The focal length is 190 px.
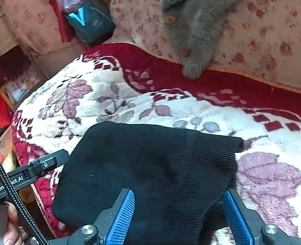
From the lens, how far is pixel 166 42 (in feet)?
1.76

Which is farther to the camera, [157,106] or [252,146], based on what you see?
[157,106]

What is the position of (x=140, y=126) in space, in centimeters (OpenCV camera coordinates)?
(-1.2, 0.5, 23.0)

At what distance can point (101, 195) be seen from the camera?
0.20m

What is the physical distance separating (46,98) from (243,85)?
552 mm

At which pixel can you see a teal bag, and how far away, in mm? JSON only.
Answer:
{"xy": [87, 18], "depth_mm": 830}

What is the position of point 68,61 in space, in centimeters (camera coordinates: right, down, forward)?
(-65.1, -49.1, 131.0)

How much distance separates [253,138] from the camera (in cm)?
23.6

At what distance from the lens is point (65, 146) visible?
17.53 inches

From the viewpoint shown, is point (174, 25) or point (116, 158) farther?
point (174, 25)

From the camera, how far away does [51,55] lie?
128.5 cm

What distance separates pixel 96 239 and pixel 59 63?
5.039 feet

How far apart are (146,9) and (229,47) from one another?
1.216 ft

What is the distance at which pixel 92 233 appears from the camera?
6.9 centimetres

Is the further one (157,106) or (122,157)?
(157,106)

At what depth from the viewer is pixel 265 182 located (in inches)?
6.88

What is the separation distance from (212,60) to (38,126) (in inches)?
19.38

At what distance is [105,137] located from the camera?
0.25 meters
